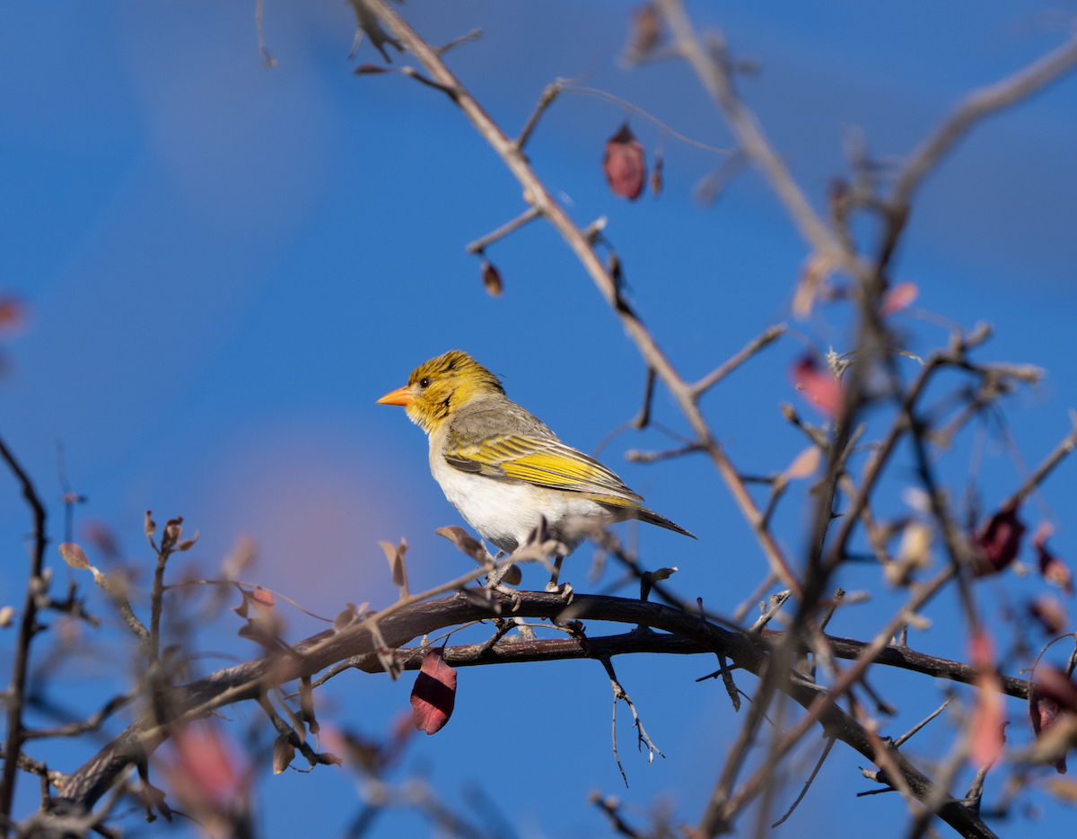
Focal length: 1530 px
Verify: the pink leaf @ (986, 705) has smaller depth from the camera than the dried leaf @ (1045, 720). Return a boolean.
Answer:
True
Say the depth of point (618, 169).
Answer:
About 64.9 cm.
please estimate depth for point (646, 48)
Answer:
About 54.8 cm.
